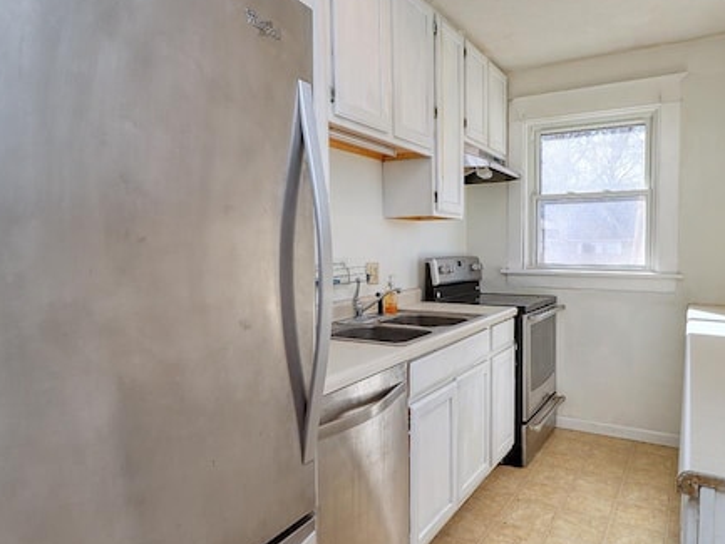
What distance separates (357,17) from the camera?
1965mm

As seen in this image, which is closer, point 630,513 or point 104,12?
point 104,12

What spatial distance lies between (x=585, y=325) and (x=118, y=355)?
3.08 m

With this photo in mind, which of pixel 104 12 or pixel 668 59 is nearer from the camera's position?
pixel 104 12

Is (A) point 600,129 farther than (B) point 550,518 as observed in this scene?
Yes

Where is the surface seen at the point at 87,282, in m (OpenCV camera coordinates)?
(-0.35, 0.01, 0.69)

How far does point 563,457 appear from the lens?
2845 mm

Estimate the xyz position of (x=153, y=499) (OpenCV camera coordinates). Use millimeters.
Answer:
(-305, 338, 771)

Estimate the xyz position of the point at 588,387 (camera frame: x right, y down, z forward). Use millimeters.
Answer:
(1534, 781, 3175)

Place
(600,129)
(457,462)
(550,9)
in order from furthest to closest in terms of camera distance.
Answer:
1. (600,129)
2. (550,9)
3. (457,462)

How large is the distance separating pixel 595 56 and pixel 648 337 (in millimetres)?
1845

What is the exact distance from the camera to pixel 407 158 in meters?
2.58

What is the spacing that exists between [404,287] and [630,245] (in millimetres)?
1542

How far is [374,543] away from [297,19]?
1.46 m

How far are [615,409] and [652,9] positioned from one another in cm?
238

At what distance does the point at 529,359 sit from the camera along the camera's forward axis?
9.19 ft

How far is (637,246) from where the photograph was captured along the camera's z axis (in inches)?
120

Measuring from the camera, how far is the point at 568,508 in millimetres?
2288

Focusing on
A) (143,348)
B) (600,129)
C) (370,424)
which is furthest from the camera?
(600,129)

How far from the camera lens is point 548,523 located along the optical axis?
2.18 m

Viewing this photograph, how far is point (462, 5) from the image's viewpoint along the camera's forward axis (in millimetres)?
2501

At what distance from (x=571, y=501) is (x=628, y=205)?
1867 mm

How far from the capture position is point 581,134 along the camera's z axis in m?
3.21
